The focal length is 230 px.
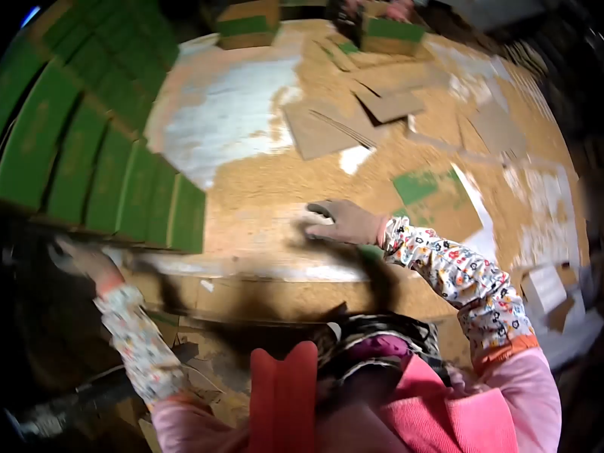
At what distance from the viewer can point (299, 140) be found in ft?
2.31

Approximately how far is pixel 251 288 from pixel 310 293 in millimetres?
198

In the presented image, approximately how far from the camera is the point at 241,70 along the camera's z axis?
2.760ft

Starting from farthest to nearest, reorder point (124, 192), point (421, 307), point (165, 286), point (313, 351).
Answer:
point (165, 286) > point (421, 307) > point (124, 192) > point (313, 351)

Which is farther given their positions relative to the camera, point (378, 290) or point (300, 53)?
point (300, 53)

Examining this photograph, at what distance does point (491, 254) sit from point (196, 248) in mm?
942

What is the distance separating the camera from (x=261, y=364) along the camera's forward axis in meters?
0.29

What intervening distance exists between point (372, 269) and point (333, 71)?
732mm

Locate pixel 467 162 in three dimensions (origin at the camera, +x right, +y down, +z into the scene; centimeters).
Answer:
(59.2, -23.6, 66.2)

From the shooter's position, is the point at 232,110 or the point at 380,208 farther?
the point at 232,110

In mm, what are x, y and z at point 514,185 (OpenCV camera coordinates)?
(875, -180, 650)

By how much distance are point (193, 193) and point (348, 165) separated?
45.9cm

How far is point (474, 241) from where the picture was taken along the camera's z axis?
0.60 metres

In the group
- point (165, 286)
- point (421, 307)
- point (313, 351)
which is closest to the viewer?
point (313, 351)

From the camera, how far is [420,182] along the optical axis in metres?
0.65

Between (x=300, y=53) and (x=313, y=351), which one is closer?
(x=313, y=351)

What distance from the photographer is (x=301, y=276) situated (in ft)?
2.06

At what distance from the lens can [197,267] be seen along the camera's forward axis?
65.3 centimetres

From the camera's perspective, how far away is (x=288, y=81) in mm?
774

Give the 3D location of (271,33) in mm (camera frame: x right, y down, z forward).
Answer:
(-168, -977, 869)

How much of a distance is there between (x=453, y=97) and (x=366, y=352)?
0.94m

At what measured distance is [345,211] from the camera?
0.36 metres

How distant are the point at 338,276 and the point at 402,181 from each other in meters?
0.34
